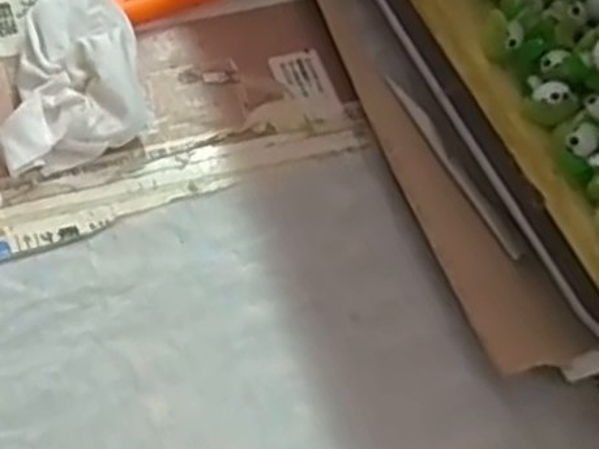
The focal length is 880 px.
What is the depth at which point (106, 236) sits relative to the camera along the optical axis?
345 millimetres

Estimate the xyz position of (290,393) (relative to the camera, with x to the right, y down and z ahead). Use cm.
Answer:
(-0.4, 6.4, 33.9)

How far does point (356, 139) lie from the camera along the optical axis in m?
0.398

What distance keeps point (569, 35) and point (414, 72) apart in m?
0.063

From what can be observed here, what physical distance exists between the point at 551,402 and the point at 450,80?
129 mm

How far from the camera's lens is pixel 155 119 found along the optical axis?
1.228 ft

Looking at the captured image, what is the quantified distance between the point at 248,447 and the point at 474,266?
0.114 meters

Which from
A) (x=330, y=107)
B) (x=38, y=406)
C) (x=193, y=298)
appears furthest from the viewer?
(x=330, y=107)

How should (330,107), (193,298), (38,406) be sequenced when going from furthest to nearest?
(330,107) > (193,298) > (38,406)

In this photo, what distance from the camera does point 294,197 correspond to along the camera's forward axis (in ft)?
1.234

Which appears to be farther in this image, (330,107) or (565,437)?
(330,107)

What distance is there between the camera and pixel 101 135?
1.146ft

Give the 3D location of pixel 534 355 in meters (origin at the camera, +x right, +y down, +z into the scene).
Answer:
(0.083, 0.048, 0.351)

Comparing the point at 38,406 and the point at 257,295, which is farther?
the point at 257,295

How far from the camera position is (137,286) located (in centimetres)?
34.1

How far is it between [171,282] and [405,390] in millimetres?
97

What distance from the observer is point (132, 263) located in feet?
1.127

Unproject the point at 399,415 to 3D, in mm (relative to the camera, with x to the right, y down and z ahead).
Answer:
(36, 72, 346)

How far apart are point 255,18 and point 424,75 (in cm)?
8.4

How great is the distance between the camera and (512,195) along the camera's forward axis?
364mm

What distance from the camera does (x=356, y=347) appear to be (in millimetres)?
354

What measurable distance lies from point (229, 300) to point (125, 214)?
0.177ft
